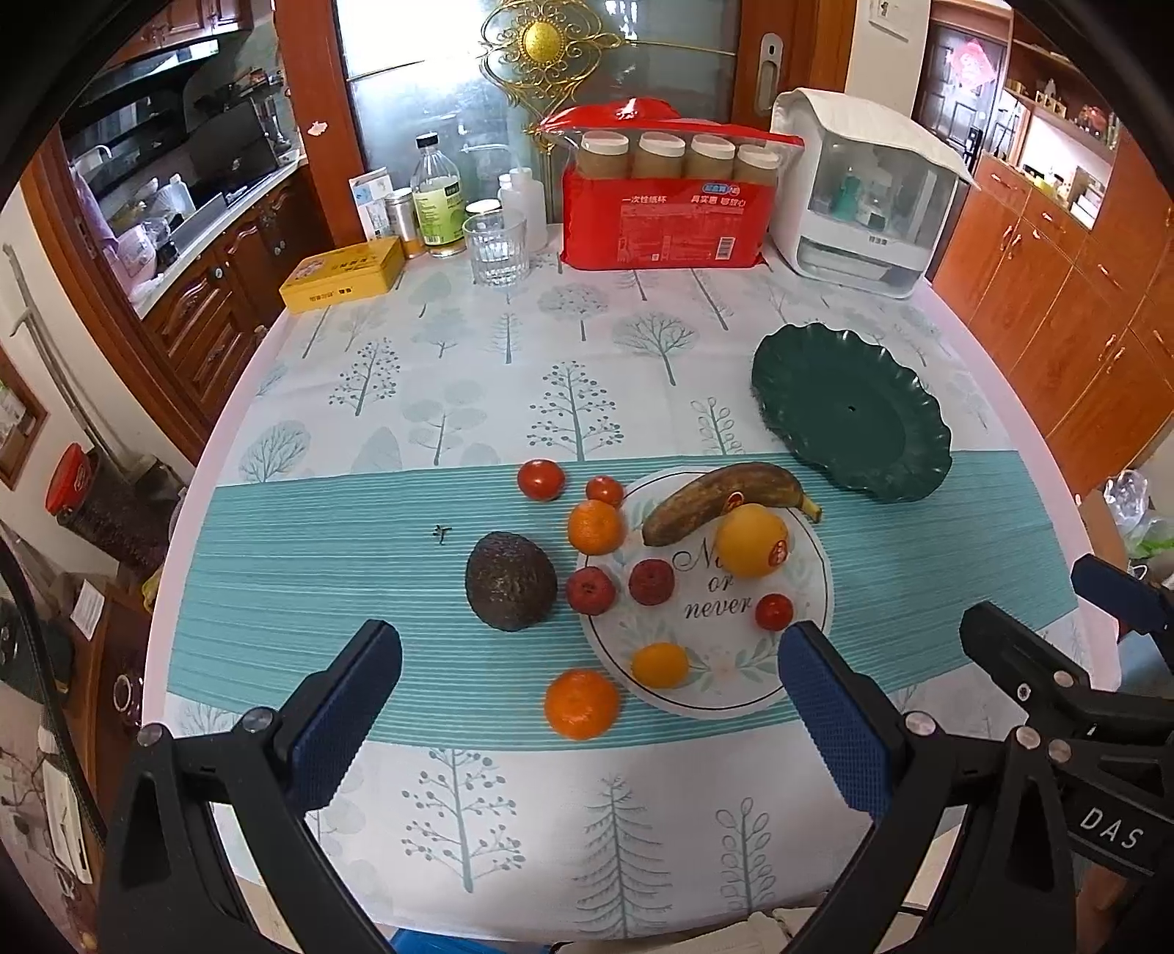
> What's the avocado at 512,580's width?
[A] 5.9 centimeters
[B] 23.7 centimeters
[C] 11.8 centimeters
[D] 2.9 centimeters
A
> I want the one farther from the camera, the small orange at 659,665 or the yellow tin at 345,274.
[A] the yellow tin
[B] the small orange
A
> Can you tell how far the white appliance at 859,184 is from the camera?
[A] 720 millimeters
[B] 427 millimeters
B
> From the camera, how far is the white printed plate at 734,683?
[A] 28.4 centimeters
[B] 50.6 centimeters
A
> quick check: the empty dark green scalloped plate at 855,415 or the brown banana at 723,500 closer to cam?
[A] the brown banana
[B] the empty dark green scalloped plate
A
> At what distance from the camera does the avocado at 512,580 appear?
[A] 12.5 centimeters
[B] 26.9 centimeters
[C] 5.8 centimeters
B
